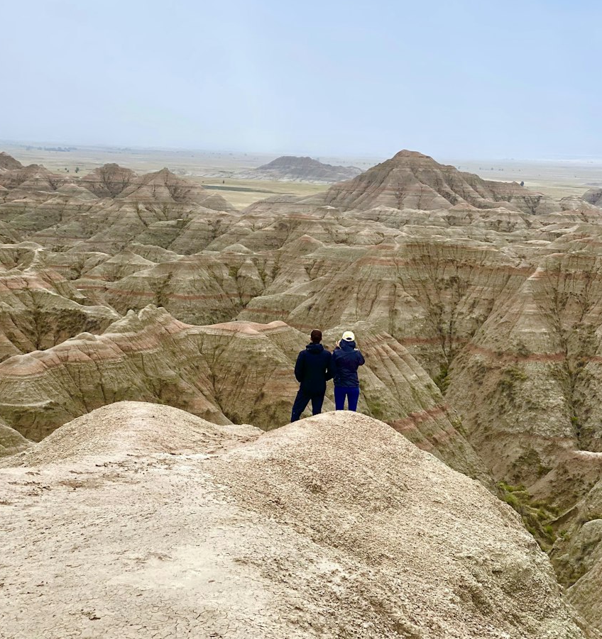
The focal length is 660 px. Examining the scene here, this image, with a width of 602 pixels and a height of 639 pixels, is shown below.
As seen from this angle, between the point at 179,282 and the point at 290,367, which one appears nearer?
the point at 290,367

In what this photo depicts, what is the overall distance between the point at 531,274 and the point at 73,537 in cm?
6165

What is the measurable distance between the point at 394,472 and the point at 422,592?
13.3 feet

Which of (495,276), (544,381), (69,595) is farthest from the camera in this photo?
(495,276)

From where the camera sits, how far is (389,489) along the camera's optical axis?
44.2 feet

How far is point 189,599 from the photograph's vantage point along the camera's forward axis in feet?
27.3

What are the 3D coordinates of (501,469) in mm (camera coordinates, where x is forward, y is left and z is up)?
(51236, -15579, -11681)

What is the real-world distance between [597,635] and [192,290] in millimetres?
68488

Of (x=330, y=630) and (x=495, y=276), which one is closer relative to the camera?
(x=330, y=630)

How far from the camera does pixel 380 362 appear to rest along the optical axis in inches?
1851

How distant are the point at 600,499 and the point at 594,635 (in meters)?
25.1

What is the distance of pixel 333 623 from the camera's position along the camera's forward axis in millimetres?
8822

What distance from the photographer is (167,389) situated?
131ft

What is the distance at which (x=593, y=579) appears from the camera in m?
25.8

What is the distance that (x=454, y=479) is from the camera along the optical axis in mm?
15328

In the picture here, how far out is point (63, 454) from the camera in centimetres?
1521

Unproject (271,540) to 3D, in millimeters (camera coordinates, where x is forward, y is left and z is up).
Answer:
(10352, 451, -3412)

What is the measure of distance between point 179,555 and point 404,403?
36.4 meters

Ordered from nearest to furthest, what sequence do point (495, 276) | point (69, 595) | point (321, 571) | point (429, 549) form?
point (69, 595)
point (321, 571)
point (429, 549)
point (495, 276)

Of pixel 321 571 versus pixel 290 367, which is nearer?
pixel 321 571

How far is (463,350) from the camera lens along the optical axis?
63.3m

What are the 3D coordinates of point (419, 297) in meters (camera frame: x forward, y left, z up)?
(68.79, -12.37, 2.30)

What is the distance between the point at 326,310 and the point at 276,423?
28708mm
